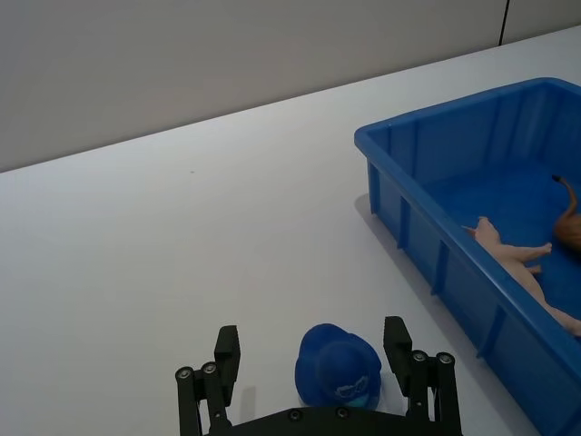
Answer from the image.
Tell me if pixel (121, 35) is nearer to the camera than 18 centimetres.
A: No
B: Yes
A
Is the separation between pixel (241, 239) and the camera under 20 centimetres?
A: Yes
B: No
B
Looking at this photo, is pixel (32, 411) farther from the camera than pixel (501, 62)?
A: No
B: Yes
A
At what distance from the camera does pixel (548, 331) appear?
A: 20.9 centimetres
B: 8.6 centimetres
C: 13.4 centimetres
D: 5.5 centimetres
C
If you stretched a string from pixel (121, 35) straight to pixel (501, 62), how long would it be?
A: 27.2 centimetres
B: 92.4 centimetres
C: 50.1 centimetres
C
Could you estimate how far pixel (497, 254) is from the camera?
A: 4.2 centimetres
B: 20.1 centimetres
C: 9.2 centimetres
B
